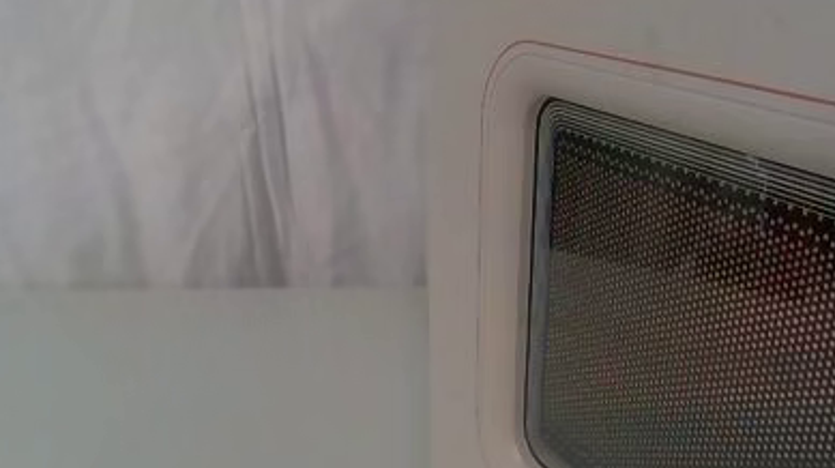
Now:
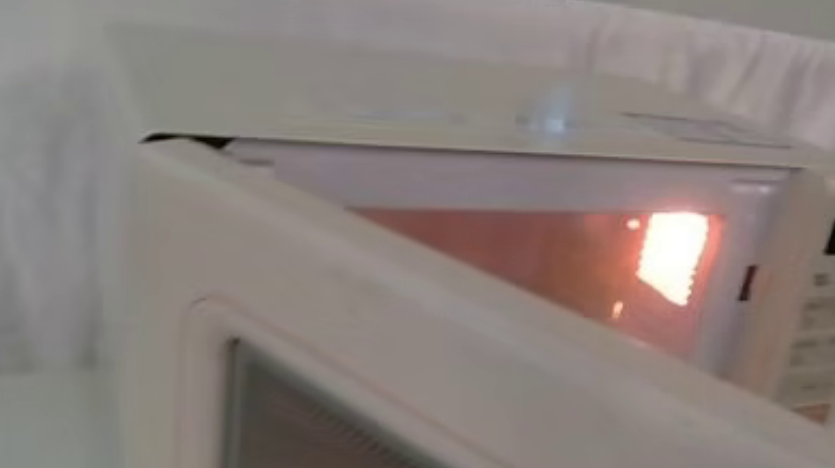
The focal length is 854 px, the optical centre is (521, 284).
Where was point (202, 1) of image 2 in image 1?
out of view
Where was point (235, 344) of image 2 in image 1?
[543, 107]
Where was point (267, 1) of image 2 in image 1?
out of view
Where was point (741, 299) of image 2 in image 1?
out of view
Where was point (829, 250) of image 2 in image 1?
out of view
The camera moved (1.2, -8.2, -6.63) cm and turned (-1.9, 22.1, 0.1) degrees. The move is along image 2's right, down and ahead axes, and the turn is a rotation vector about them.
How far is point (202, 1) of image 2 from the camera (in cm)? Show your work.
Same point in image 1: out of view, so can't triangulate
Estimated depth ≈ 62.6 cm
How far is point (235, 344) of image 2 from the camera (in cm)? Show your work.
Same point in image 1: (543, 107)
Lens distortion: small
Without the rotation = (543, 107) rotated by (1.9, -22.1, -0.1) degrees = (198, 64)
Parallax in y = 64 − 344 = -280 px
Pixels from centre = 64 − 284 = -220 px
Depth = (focal length × move down − pixels from centre × move ahead) ÷ parallax = (854 × (-8.2) − (-220) × (-6.63)) ÷ (-280) = (-7002.8 − 1458.6) ÷ (-280) = -8461.4 ÷ (-280) = 30.2 cm
